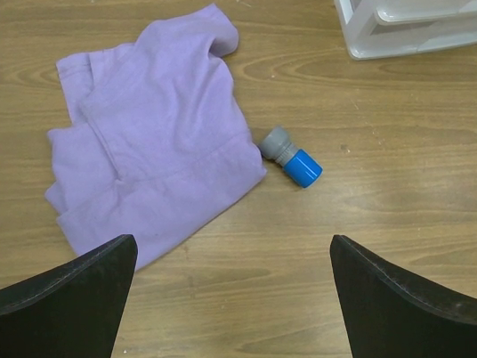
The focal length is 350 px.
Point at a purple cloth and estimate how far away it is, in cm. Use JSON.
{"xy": [156, 133], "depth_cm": 32.4}
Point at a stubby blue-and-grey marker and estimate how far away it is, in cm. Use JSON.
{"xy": [291, 158], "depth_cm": 33.7}
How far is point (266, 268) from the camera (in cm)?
35.0
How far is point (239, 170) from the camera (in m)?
0.322
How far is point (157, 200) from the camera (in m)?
0.315
